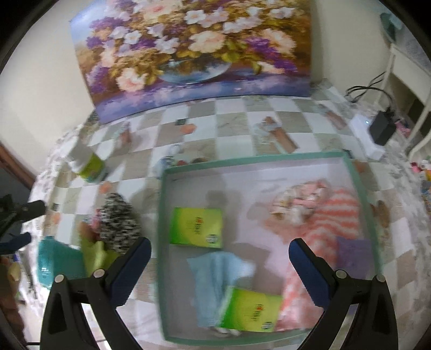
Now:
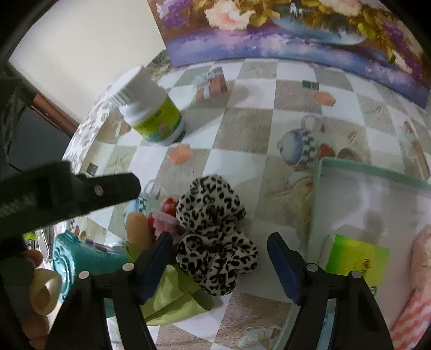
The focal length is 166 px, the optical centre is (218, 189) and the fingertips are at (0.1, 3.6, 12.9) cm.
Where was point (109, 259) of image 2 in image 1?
[72, 250]
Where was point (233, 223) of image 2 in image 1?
[127, 216]
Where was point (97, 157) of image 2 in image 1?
[57, 198]
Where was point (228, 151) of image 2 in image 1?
[128, 180]
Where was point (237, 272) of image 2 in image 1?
[128, 237]
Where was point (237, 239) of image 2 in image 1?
[129, 223]
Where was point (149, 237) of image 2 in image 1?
[91, 235]
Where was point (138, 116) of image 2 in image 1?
[79, 167]
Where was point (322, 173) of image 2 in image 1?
[172, 179]
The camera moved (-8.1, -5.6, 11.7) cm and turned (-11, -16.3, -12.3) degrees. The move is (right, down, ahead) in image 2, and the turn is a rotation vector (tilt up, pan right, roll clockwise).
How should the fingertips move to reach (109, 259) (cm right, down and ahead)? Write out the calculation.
Match in image 1: (72, 250)
Lens distortion: significant, but it mostly cancels in the depth
Without the rotation = (72, 250) rotated by (11, 16.3, 12.3) degrees = (139, 187)
Shift in y = 187 − 259 = -72 px
Pixels from centre = 187 − 189 = -2 px
Depth = (focal length × move down − pixels from centre × move ahead) ÷ shift = (166 × (-5.6) − (-2) × 11.7) ÷ (-72) = (-929.6 − (-23.4)) ÷ (-72) = -906.2 ÷ (-72) = 12.6 cm
Right of the camera ≈ -10.6 cm
Down from the camera ≈ 6.8 cm
Offset = (right, down, depth) − fingertips = (-10.6, 6.8, 12.6) − (0.1, 3.6, 12.9) = (-10.7, 3.2, -0.3) cm
Would the fingertips close on that exact spot? no
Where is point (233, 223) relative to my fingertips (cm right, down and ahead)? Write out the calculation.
Match in image 1: (127, 216)
Lens distortion: significant, but it mostly cancels in the depth
Without the rotation = (127, 216) rotated by (11, 16.3, 12.3) degrees = (181, 170)
Shift in y = 170 − 223 = -53 px
Pixels from centre = 170 − 189 = -19 px
Depth = (focal length × move down − pixels from centre × move ahead) ÷ shift = (166 × (-5.6) − (-19) × 11.7) ÷ (-53) = (-929.6 − (-222.3)) ÷ (-53) = -707.3 ÷ (-53) = 13.3 cm
Right of the camera = (x − centre x) × depth ÷ focal length = (233 − 218) × 13.3 ÷ 166 = 1.2 cm
Down from the camera = (y − centre y) × depth ÷ focal length = (223 − 189) × 13.3 ÷ 166 = 2.7 cm
Offset = (right, down, depth) − fingertips = (1.2, 2.7, 13.3) − (0.1, 3.6, 12.9) = (1.1, -0.9, 0.4) cm
Would the fingertips close on that exact spot? maybe
